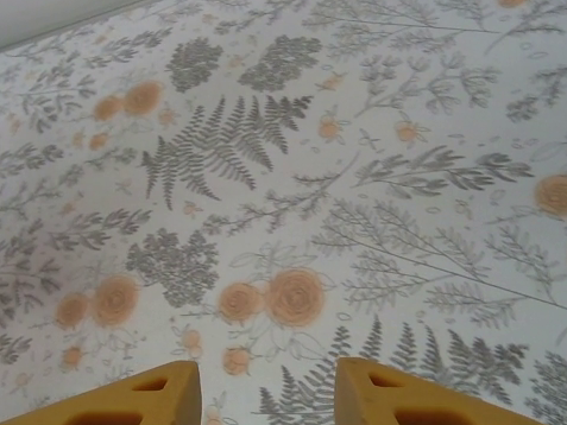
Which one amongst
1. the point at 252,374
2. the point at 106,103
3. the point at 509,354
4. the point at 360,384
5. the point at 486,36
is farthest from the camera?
the point at 106,103

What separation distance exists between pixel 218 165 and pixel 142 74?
15.1 centimetres

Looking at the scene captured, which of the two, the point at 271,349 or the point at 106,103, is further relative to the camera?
the point at 106,103

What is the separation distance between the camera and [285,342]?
0.30 metres

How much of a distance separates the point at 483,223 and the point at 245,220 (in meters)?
0.16

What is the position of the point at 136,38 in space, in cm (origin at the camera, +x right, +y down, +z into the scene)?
(-15.4, -18.1, 48.1)

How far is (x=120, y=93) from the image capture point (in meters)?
0.46

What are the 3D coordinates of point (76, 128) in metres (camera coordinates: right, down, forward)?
(-0.205, -0.083, 0.456)

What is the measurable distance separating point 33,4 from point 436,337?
0.59 metres

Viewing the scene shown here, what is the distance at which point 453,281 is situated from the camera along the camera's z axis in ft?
0.94

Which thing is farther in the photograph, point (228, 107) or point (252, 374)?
point (228, 107)

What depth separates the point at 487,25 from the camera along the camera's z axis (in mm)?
349

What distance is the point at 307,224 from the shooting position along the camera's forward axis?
0.33 metres

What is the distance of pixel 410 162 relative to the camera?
326 millimetres

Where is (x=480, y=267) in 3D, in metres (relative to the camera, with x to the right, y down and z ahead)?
(0.118, 0.033, 0.284)

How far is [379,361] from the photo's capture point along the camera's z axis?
0.924 feet

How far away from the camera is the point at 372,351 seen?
28.5 centimetres

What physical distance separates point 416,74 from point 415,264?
0.484ft

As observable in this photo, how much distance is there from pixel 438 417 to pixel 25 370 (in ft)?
1.25

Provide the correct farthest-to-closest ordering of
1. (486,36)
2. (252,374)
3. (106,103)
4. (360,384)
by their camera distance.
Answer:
1. (106,103)
2. (486,36)
3. (252,374)
4. (360,384)

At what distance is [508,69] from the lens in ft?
1.08

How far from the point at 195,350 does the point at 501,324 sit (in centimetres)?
19.5

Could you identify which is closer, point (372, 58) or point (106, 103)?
point (372, 58)
